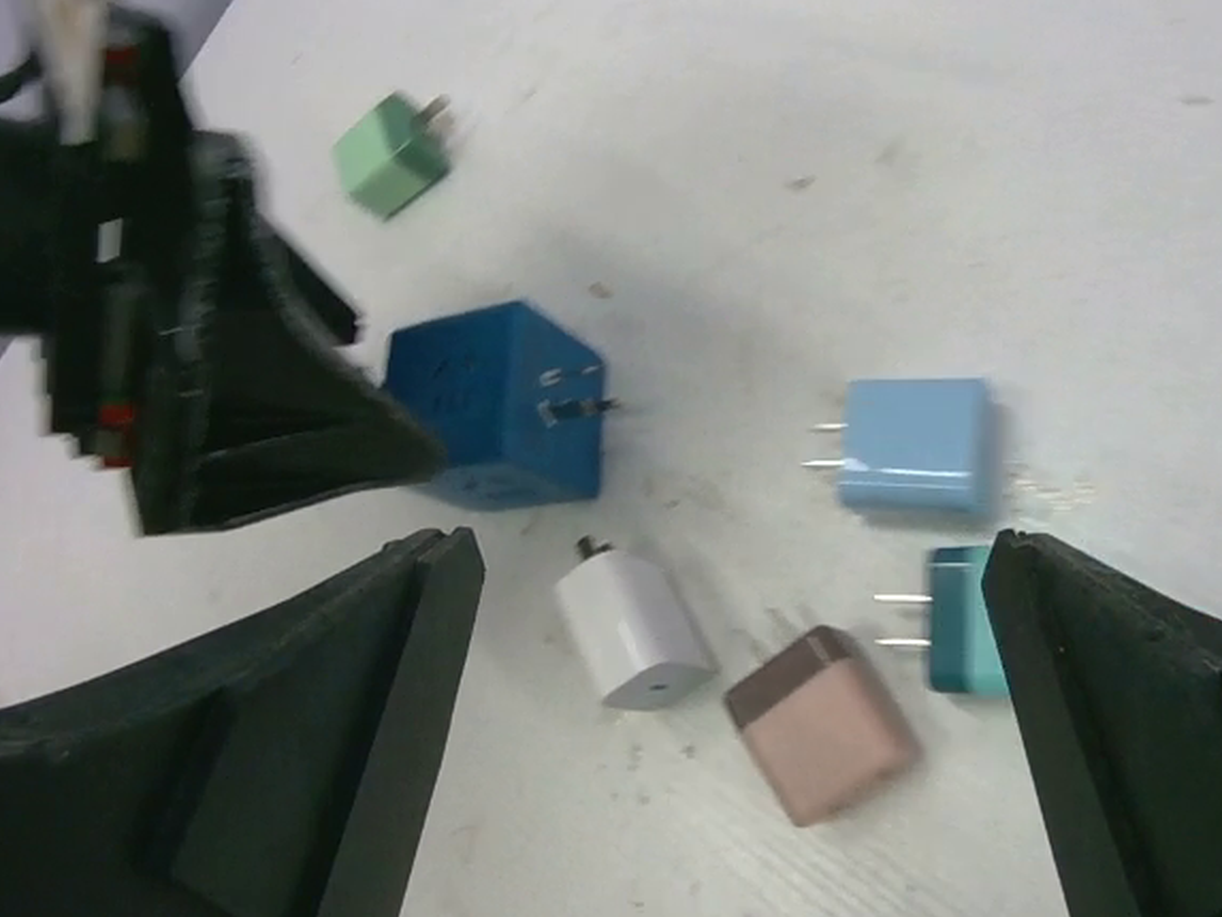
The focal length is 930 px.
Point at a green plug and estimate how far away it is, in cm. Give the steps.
Pixel: (384, 154)
Edges: (346, 195), (445, 110)
Size in pixels = sqrt((445 - 346)^2 + (195 - 110)^2) = 130 px
Real size: about 6.3 cm
Distance from the camera = focal length * real size / size in pixels = 930 * 6.3 / 130 = 45.1 cm
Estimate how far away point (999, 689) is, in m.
0.249
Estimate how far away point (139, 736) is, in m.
0.068
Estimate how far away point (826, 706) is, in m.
0.266
